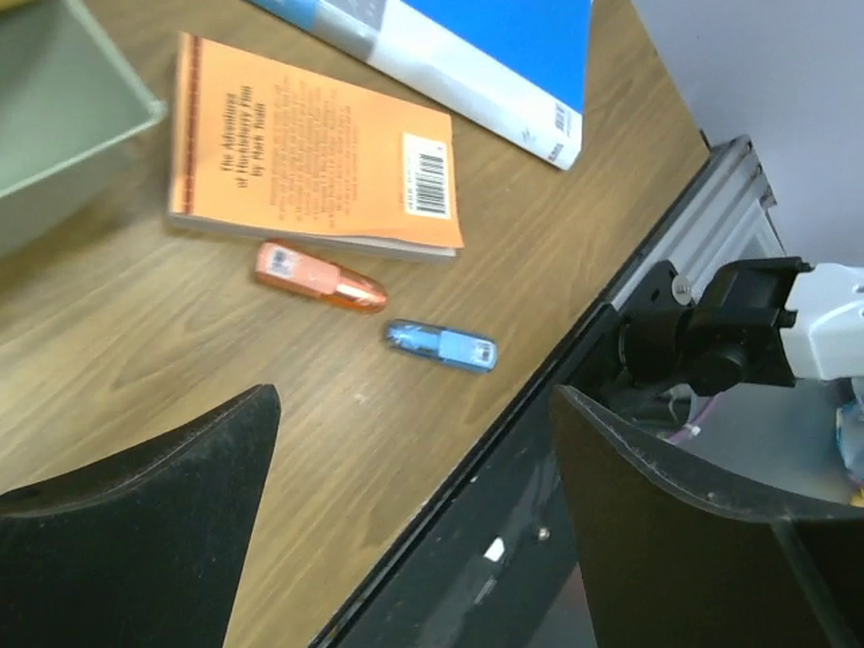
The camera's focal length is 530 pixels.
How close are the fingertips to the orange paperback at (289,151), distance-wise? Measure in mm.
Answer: 218
